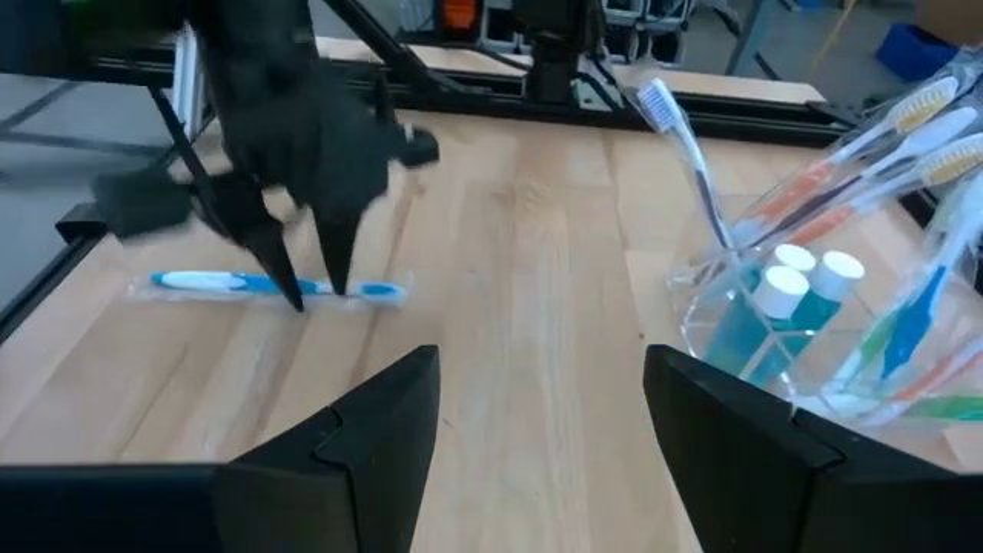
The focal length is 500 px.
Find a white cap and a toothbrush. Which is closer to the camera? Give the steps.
White cap: at (779, 292), depth ≈ 26.7 cm
Toothbrush: at (192, 281), depth ≈ 35.7 cm
Depths: 26.7 < 35.7
Closer to the camera: white cap
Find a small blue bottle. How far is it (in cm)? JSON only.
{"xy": [742, 332], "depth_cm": 30.6}
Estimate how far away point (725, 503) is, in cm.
7.6
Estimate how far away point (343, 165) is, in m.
0.24
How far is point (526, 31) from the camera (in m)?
0.52
